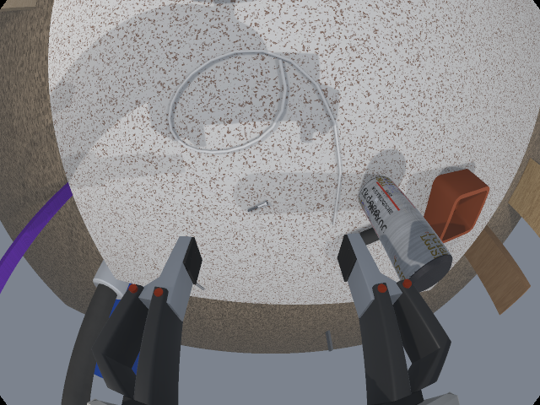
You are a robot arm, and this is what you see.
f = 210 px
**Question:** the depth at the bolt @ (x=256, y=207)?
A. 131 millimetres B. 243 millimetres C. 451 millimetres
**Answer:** B. 243 millimetres

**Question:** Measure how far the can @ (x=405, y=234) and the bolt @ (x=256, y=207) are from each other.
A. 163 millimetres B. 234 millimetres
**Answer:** A. 163 millimetres

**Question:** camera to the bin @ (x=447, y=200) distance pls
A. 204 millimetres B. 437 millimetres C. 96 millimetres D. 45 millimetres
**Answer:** A. 204 millimetres

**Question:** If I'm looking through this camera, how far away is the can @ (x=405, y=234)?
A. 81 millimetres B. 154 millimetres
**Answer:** B. 154 millimetres

